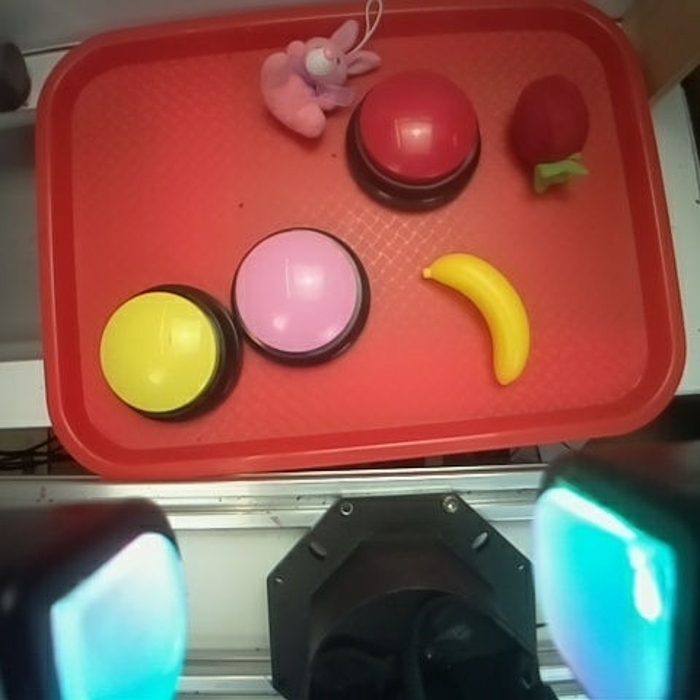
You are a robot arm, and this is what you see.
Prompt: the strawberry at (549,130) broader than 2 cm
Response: Yes.

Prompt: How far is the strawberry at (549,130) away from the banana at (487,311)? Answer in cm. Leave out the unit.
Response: 11.8

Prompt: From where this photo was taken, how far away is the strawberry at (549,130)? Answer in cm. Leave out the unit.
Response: 29.0

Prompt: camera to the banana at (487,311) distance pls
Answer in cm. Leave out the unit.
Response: 30.2

